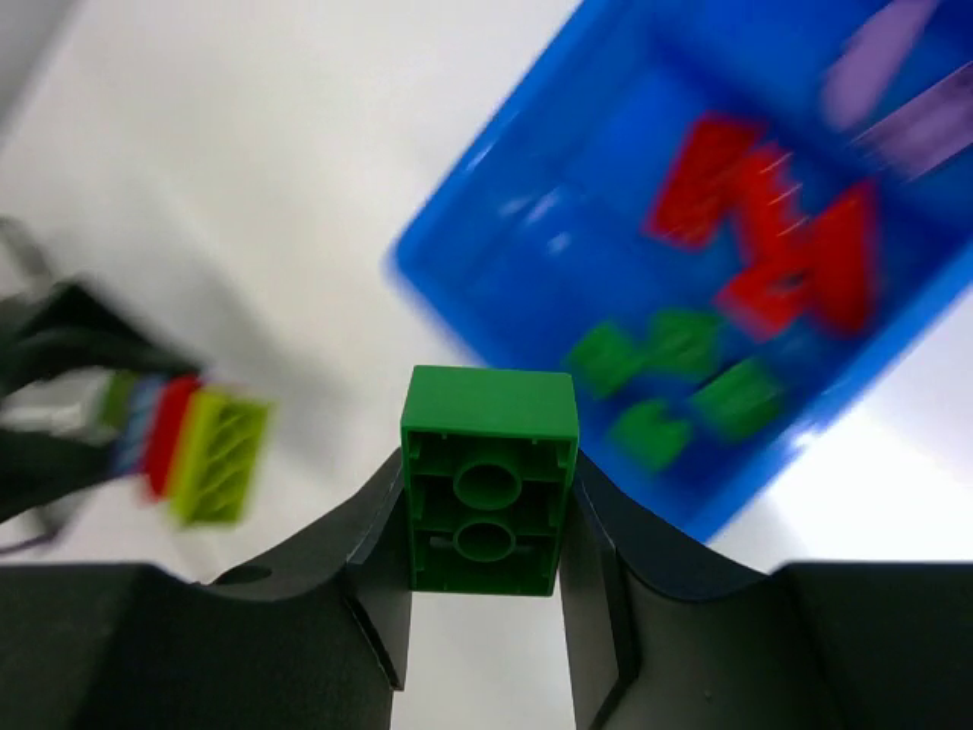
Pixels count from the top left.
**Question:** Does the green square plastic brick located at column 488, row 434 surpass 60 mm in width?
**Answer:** nope

